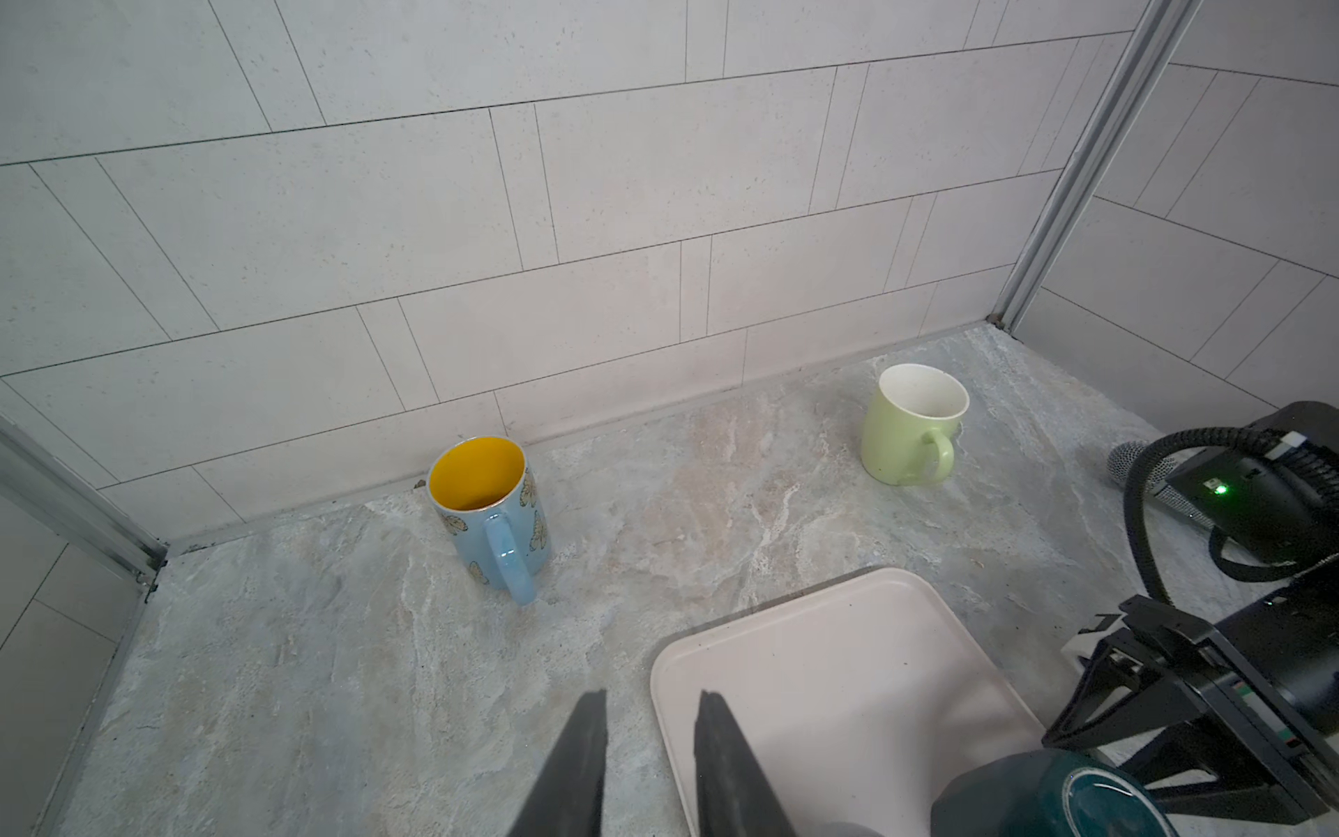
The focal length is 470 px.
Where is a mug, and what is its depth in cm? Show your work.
Position in the image: (481, 480)
Endpoints: (461, 442), (535, 592)
Size in the image = sqrt((535 - 461)**2 + (592 - 442)**2) = 167 px
Real size ~ 14.3 cm
Distance from the camera = focal length * real size / size in the image = 470 * 14.3 / 167 = 40.2 cm
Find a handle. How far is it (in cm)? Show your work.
Position in the image: (513, 570)
Endpoints: (491, 516), (527, 604)
Size in the image = sqrt((527 - 491)**2 + (604 - 516)**2) = 95 px
Real size ~ 7.5 cm
Distance from the camera = focal length * real size / size in the image = 470 * 7.5 / 95 = 37.1 cm
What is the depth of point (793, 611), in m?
0.422
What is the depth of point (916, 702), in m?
0.369
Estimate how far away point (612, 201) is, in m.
0.463
